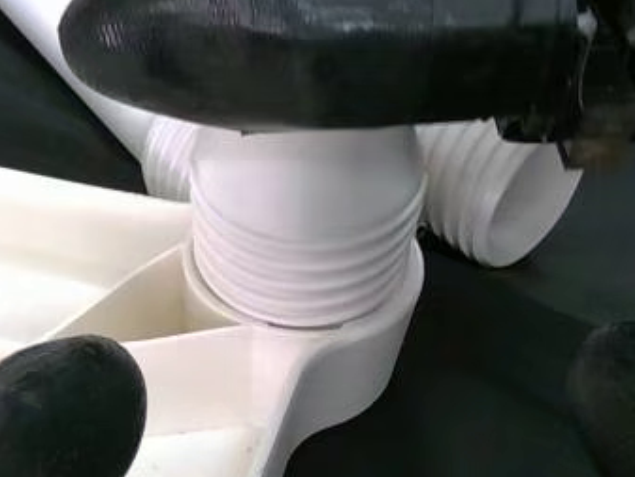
Seen from the camera, the spot at (311, 387) lies at a depth of 15 centimetres.
The distance between the camera and the spot at (541, 217) comes out to 21 centimetres.
The real-world distance between the spot at (585, 25) and the spot at (634, 404) is approximately 4 centimetres.
